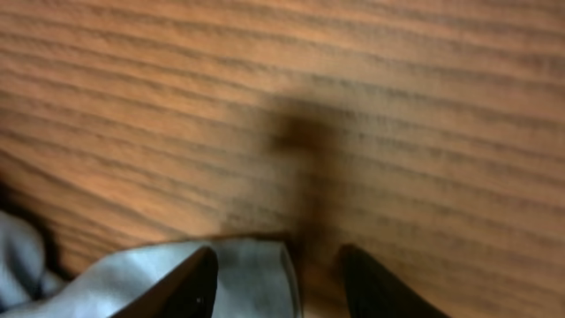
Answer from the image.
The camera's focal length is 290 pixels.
Looking through the camera, the spot at [347, 226] is about 9.7 centimeters away.
Seen from the camera, the spot at [403, 198] lies at a depth of 9.5 centimeters.
As the crow flies, the spot at [403, 198] to the spot at [478, 73] is 4.7 centimeters.
The spot at [478, 73] sits 9.2 centimeters from the camera.
The direct distance between the spot at [347, 226] and the spot at [497, 80] works out to 6.8 centimeters.
From where the picture was taken, the spot at [531, 16] is about 9.0 centimeters away.
